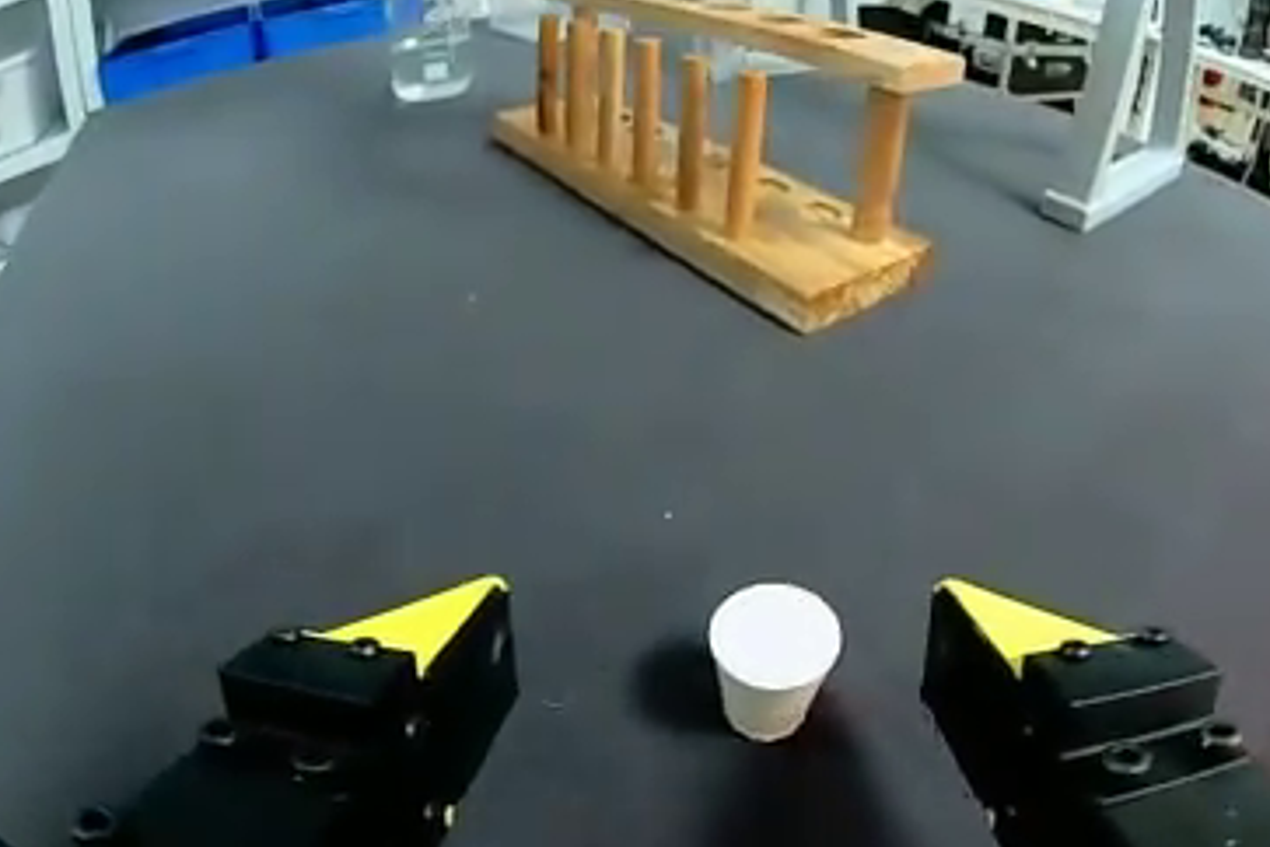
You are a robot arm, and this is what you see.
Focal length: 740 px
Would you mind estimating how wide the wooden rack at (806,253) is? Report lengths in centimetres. About 9.5 cm, judging by the image.
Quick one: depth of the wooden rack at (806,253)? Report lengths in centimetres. The camera is 25.3 cm from the wooden rack at (806,253).
